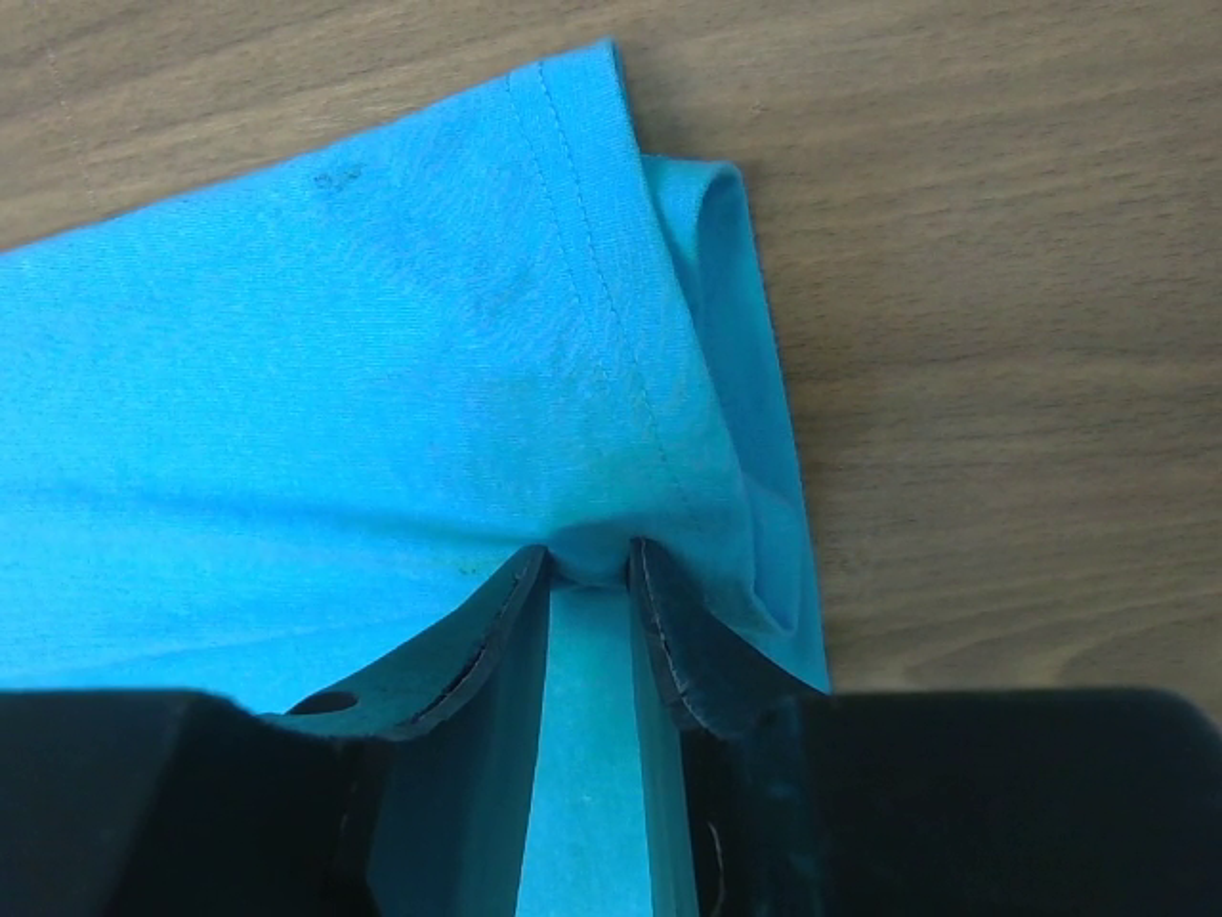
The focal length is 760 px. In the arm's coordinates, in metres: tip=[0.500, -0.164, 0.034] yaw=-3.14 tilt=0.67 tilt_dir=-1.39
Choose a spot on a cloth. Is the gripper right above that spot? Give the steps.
Cloth: at (308, 386)
Where the gripper would land: (588, 561)
Gap right in the image ≈ -0.055 m
Gap up in the image ≈ 0.034 m
Image right, in the arm's axes = (cos(yaw), sin(yaw)) = (cos(-3.14), sin(-3.14)) = (-1.000, -0.002)
Image up, in the arm's axes = (-sin(yaw), cos(yaw)) = (0.002, -1.000)
Move = gap right · image right + gap up · image up = -0.055 · (-1.000, -0.002) + 0.034 · (0.002, -1.000) = (0.055, -0.034) m
New position = tip + move = (0.500, -0.164) + (0.055, -0.034) = (0.555, -0.198) m
Length of the move = √(0.055² + (-0.034)²) = 0.065 m
Lined up (within 0.02 m)? 0.065 ≥ 0.02, so no
